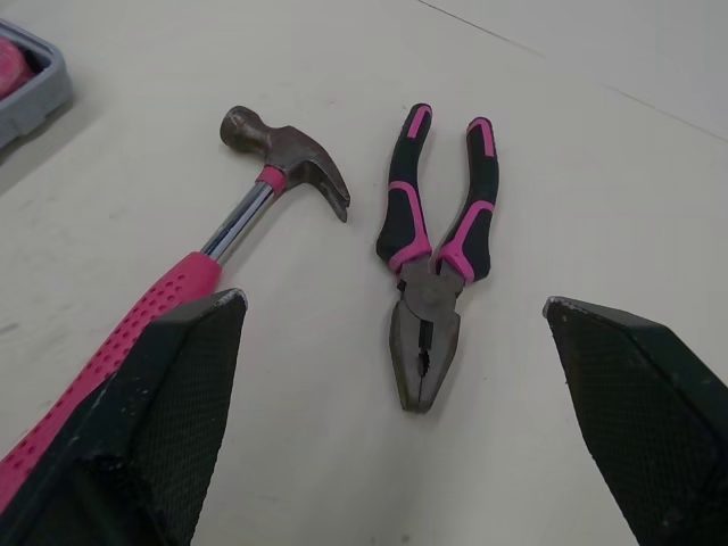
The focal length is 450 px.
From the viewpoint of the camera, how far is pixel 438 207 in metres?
0.205

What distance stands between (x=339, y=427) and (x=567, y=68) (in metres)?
0.256

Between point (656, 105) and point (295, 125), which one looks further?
point (656, 105)

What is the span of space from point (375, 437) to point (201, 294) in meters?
0.082

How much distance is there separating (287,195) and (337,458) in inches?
4.42

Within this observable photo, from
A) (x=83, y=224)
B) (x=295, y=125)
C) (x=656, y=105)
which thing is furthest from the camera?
(x=656, y=105)

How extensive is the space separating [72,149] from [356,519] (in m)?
0.193

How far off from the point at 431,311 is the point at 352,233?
0.051m

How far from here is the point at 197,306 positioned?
8.4 centimetres

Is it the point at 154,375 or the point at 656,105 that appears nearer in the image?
the point at 154,375

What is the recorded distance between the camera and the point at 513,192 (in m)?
0.214

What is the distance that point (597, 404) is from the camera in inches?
3.20

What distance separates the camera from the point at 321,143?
216 mm

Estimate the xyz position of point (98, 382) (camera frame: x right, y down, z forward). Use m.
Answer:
(-0.085, 0.034, 0.141)

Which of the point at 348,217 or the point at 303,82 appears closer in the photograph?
the point at 348,217

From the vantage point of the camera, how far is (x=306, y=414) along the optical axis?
0.155 meters

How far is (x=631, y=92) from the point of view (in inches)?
10.68

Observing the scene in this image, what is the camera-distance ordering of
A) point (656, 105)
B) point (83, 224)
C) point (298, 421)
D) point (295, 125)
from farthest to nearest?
1. point (656, 105)
2. point (295, 125)
3. point (83, 224)
4. point (298, 421)

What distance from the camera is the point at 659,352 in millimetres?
68

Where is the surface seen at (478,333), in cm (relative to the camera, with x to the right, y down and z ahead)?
(4.5, 2.3, 17.7)

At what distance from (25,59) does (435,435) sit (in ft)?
0.809

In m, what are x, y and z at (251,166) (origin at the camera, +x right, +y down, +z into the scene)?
(-0.052, -0.050, 0.205)

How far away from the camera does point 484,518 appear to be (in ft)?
0.476
